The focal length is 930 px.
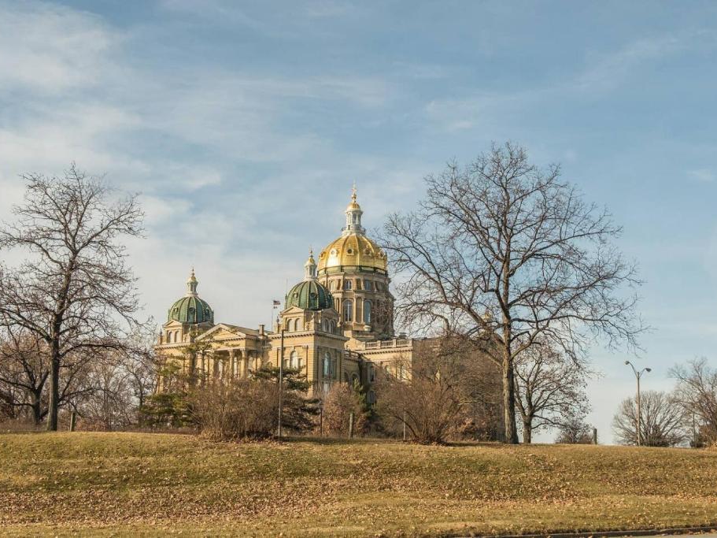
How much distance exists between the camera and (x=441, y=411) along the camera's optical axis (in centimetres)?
3240

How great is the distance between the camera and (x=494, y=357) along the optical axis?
3584 cm

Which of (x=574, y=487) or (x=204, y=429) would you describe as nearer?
(x=574, y=487)

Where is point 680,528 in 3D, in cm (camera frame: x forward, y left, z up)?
(2009, -695, -559)

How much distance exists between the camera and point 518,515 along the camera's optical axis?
21.4m

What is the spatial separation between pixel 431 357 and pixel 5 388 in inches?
799

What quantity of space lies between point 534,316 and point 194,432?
1324 cm

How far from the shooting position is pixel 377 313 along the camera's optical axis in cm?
4116

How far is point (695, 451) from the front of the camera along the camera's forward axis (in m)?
33.3

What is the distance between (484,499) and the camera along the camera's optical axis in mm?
25233

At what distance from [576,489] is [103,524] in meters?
13.2

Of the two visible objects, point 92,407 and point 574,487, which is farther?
point 92,407

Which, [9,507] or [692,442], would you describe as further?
[692,442]

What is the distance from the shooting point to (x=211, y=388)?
32.6 meters

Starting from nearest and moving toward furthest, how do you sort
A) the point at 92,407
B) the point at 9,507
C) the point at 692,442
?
the point at 9,507 < the point at 692,442 < the point at 92,407

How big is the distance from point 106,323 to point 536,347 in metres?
16.9

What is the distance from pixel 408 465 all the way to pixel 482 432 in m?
38.7

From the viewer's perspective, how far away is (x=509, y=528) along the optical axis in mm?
19327

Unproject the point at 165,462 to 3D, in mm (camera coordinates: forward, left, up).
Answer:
(27252, 5644, -5669)

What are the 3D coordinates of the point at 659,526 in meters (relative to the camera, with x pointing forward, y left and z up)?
(20.09, -6.51, -5.56)

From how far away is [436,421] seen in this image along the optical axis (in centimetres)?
3237

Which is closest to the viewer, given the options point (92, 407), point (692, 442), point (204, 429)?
point (204, 429)

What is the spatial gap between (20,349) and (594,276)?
75.4 feet
